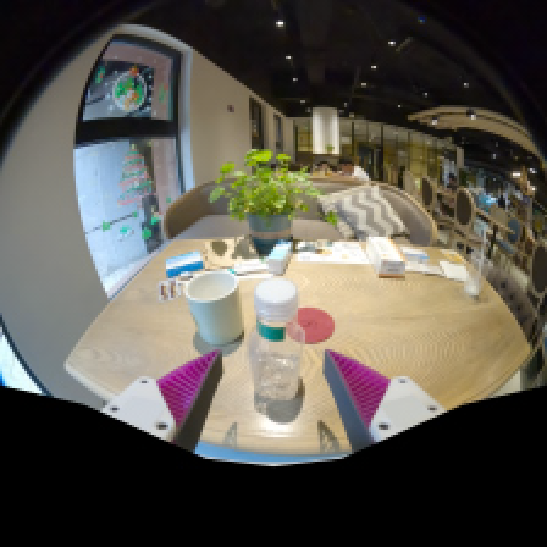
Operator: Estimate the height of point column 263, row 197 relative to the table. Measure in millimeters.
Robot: 160 mm
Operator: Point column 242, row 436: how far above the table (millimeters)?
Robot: 0 mm
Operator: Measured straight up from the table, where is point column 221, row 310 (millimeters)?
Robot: 75 mm
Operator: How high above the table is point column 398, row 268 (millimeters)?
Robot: 27 mm
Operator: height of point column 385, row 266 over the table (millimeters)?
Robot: 30 mm
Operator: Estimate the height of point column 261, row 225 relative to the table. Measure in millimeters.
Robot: 80 mm
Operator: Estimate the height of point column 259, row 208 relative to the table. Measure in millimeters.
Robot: 130 mm
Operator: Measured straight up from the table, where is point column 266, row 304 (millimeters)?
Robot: 158 mm
